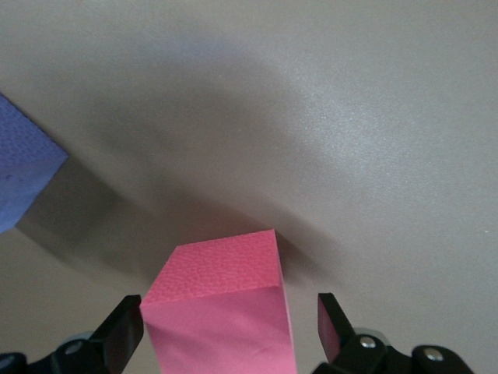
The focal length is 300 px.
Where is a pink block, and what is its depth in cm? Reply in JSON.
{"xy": [215, 312], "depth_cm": 12.1}
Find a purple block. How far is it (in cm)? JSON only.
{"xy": [32, 157], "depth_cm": 14.5}
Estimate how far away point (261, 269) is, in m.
0.131
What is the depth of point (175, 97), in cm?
15.7
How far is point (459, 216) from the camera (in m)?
0.164
